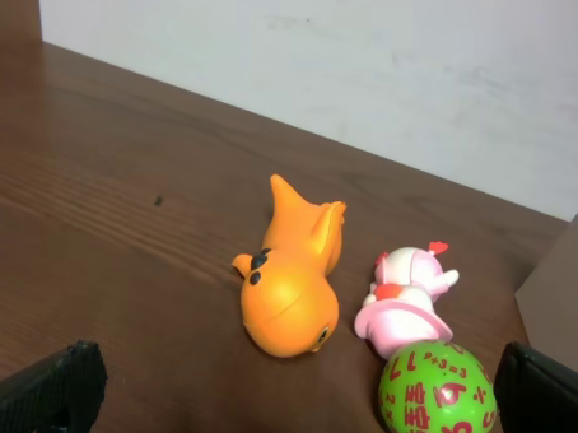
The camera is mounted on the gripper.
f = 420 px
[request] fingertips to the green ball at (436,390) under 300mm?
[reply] Yes
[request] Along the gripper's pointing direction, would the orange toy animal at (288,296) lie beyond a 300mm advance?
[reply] No
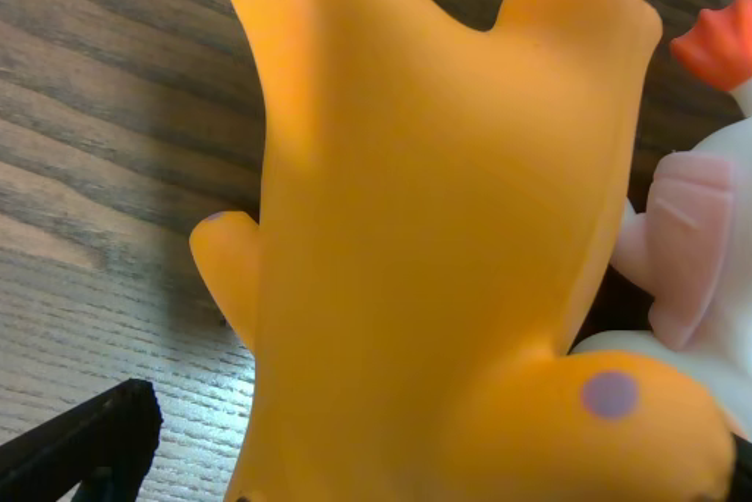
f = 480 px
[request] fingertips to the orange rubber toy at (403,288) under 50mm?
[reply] Yes
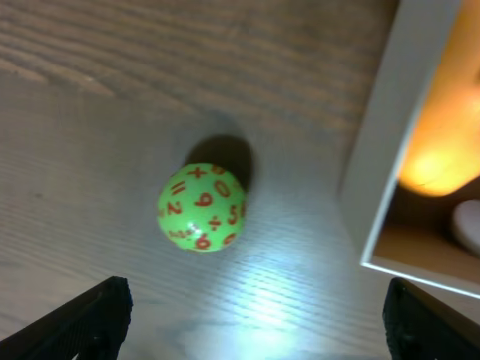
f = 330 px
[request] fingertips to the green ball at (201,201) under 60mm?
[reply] No
